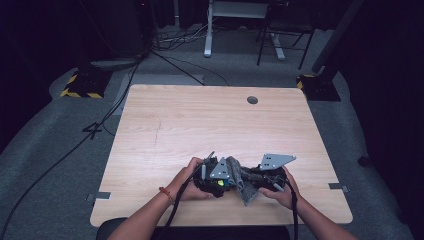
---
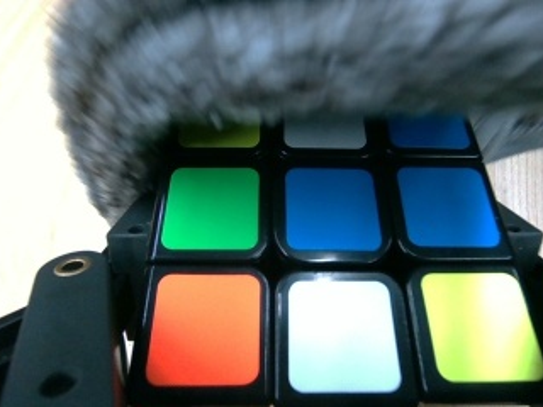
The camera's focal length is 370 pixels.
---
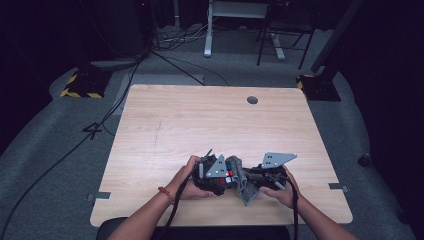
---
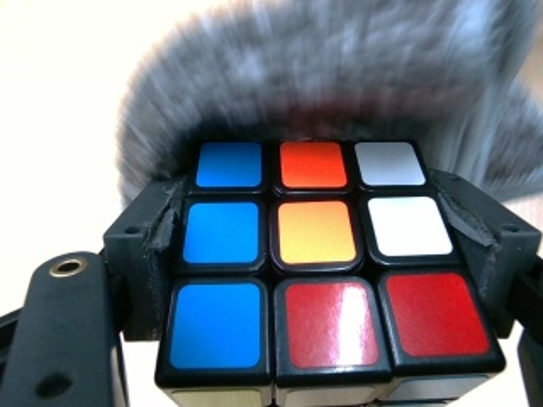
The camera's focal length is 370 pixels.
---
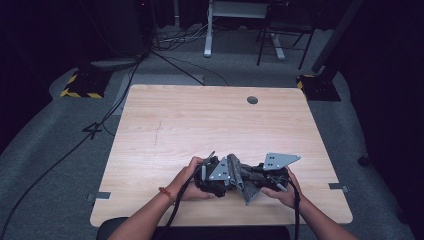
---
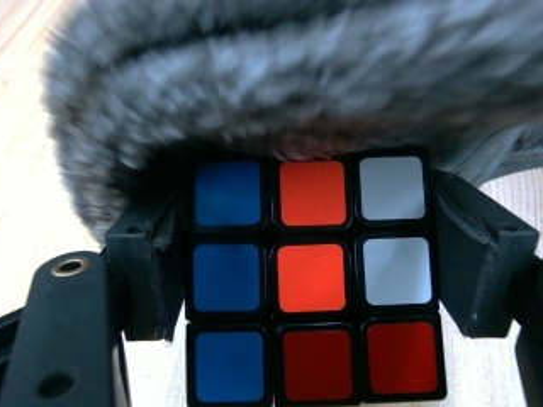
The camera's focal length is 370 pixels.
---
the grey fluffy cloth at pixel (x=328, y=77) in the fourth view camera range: 98 mm.
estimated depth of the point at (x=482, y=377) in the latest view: 136 mm.
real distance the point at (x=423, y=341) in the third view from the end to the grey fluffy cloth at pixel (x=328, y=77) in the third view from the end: 69 mm.
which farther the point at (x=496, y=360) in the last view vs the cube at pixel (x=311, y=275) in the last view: The point at (x=496, y=360) in the last view.
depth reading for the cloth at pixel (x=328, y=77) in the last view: 63 mm.
